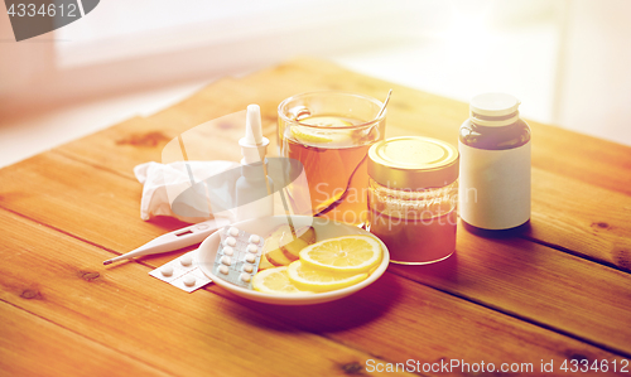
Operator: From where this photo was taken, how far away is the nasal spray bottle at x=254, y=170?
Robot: From where the picture was taken, the nasal spray bottle at x=254, y=170 is about 74.8 centimeters away.
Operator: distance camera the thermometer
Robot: Looking through the camera, the thermometer is about 74.6 centimeters away.
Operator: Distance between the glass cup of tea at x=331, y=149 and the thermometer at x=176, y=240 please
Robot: A straight line from the glass cup of tea at x=331, y=149 to the thermometer at x=176, y=240 would be 14.6 centimeters long.
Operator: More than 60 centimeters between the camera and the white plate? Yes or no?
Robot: Yes
